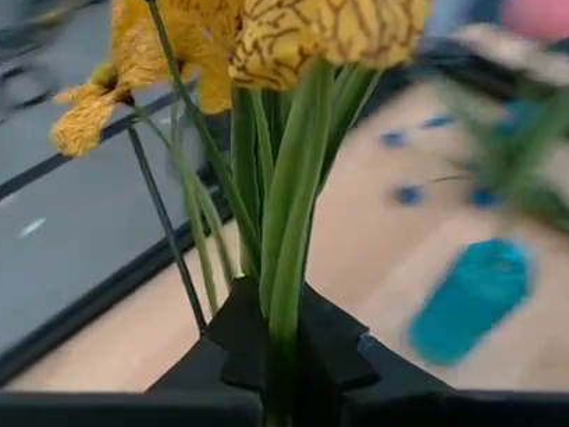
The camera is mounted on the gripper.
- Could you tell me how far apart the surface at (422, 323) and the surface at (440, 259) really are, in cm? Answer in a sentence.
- The distance of the surface at (422, 323) from the surface at (440, 259) is about 9.3 centimetres.
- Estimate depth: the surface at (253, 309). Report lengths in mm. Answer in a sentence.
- The surface at (253, 309) has a depth from the camera of 85 millimetres.
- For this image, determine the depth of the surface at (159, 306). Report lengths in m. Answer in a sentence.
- Measured from the camera, the surface at (159, 306) is 0.415 metres away.
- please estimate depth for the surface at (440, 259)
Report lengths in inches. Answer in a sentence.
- The camera is separated from the surface at (440, 259) by 18.7 inches.
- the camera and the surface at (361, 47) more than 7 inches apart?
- no
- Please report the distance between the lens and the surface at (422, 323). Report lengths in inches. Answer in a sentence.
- The z-distance from the camera to the surface at (422, 323) is 15.9 inches.
